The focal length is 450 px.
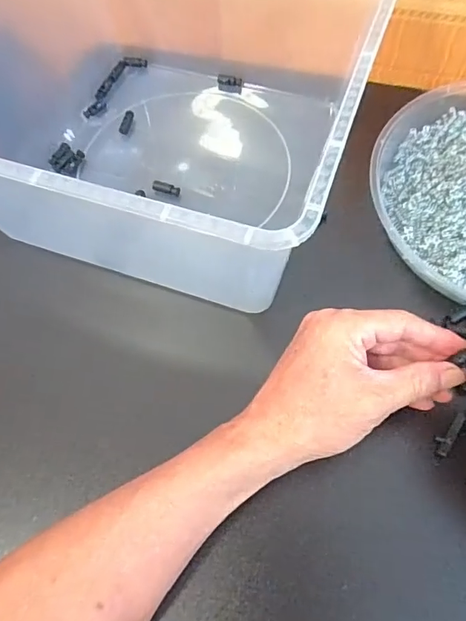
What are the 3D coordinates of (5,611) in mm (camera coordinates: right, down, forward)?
(-113, 149, 225)

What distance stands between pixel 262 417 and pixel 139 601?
0.382 feet

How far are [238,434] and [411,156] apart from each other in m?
0.298

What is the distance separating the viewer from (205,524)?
258 millimetres

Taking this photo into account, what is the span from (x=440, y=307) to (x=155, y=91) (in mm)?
350

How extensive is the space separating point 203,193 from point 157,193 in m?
0.041

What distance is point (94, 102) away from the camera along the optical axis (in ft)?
1.529

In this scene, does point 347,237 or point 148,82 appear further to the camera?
point 148,82

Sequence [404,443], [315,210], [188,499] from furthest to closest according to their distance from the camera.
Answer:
[404,443] > [188,499] > [315,210]

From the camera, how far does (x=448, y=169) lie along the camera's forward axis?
1.269 feet

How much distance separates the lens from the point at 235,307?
36.1cm

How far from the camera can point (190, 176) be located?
0.419 meters

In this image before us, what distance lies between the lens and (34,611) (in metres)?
0.224

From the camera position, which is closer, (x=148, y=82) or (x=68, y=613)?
(x=68, y=613)

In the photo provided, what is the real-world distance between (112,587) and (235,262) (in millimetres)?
230

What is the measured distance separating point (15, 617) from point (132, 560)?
0.059 meters

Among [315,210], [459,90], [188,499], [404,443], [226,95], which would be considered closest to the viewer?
[315,210]

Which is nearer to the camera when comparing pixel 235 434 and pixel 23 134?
pixel 235 434

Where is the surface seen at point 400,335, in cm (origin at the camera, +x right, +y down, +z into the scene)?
(9.9, 1.4, 26.6)

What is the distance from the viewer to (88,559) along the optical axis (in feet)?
0.777

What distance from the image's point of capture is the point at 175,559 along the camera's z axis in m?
0.253

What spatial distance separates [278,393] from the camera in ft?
0.869

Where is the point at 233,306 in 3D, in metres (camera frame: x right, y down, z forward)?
(0.001, -0.003, 0.361)
